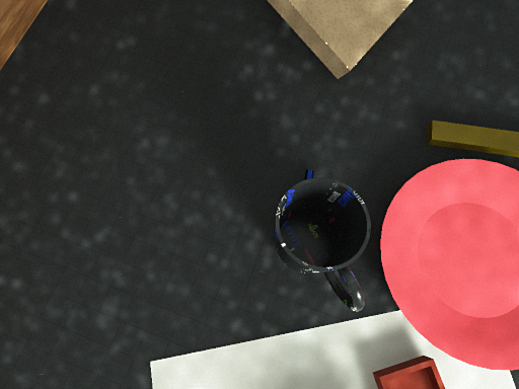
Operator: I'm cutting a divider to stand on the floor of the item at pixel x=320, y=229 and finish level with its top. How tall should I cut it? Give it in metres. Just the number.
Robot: 0.102
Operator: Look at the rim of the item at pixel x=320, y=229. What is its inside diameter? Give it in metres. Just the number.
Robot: 0.073
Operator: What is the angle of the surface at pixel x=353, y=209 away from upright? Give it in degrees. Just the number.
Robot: 2
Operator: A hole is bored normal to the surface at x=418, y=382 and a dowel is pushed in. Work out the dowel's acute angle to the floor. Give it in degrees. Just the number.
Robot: 90
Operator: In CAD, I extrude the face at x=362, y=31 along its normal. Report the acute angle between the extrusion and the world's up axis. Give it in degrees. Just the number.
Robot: 22
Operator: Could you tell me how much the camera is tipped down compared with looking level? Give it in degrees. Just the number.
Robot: 74
